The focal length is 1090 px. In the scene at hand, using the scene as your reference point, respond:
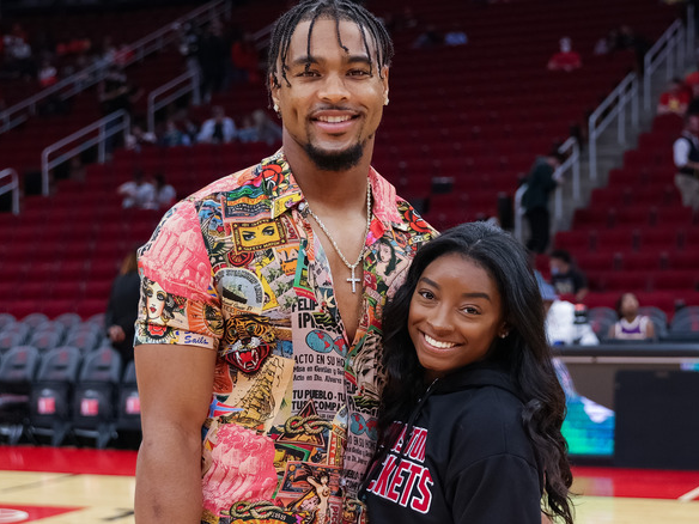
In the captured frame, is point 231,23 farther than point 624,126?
Yes

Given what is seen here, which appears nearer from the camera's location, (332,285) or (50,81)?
(332,285)

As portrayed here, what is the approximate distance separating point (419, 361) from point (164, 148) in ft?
45.9

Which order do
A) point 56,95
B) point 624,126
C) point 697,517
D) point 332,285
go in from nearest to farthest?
point 332,285, point 697,517, point 624,126, point 56,95

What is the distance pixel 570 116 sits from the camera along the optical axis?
44.5ft

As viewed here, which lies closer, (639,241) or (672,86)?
(639,241)

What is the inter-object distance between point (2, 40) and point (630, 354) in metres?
16.4

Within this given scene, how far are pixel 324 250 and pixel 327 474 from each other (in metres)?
0.35

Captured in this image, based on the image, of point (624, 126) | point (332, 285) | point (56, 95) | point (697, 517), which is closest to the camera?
point (332, 285)

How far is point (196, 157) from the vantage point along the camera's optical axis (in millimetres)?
14961

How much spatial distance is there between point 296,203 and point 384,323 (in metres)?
0.25

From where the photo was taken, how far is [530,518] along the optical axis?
161cm

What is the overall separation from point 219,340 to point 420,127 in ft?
42.8

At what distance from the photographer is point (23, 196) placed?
1585cm

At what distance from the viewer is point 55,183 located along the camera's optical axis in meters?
16.1

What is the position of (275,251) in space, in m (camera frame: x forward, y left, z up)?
(1.68, 0.11, 0.02)

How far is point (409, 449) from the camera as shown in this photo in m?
1.74

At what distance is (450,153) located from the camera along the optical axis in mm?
13554

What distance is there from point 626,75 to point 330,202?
12.9 m

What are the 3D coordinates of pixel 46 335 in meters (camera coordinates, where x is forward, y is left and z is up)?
(10.07, 2.76, -0.67)

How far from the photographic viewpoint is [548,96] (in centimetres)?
1416

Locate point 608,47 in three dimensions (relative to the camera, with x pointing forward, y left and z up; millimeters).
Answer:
(14968, -3566, 2958)

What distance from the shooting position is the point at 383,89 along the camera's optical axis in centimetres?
181
